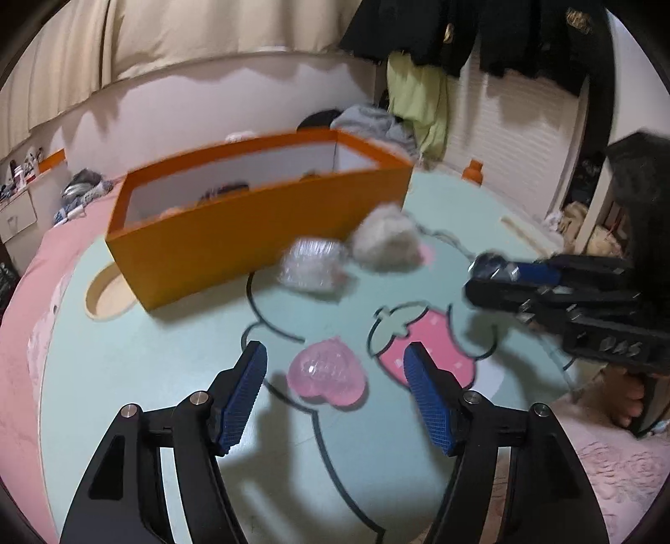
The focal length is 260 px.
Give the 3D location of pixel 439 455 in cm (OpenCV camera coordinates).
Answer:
(5.6, 9.2, 10.4)

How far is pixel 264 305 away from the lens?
6.73 inches

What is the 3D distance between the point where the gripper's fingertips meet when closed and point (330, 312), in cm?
4.3

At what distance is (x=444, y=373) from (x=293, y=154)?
10.47 inches

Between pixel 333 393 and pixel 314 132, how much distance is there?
267 mm

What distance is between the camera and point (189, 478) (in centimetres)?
4.1

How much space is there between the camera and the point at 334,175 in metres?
0.17

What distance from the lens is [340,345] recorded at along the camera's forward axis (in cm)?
15.3

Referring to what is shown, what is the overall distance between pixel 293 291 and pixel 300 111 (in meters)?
1.37

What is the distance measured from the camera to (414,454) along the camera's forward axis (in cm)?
10.5

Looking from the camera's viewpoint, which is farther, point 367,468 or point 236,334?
point 236,334

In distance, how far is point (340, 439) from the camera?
11.1 cm

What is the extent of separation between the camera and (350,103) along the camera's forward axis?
1228 mm

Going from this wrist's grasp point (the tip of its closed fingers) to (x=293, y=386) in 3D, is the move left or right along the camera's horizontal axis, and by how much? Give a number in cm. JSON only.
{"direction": "left", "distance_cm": 2.2}

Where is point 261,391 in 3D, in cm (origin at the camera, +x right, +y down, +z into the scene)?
(-3.9, 6.0, 12.8)

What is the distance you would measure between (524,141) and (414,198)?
27.08 inches

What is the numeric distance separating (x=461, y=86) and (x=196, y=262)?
1.11 m

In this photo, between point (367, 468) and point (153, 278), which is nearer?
point (367, 468)

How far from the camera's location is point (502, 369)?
14.1cm

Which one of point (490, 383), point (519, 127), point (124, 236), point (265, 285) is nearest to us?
point (124, 236)

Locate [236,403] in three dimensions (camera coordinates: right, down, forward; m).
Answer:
(-0.033, 0.042, 0.077)

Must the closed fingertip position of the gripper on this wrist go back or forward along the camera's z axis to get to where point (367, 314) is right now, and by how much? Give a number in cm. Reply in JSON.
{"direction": "forward", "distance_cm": 4.0}

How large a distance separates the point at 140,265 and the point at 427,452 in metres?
0.20

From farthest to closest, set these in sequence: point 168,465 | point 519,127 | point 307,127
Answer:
point 307,127, point 519,127, point 168,465

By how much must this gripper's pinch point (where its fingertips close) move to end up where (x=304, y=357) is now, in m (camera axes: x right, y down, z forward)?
(-0.017, 0.010, 0.014)

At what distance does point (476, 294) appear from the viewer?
132mm

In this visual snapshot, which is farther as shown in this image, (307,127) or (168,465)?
(307,127)
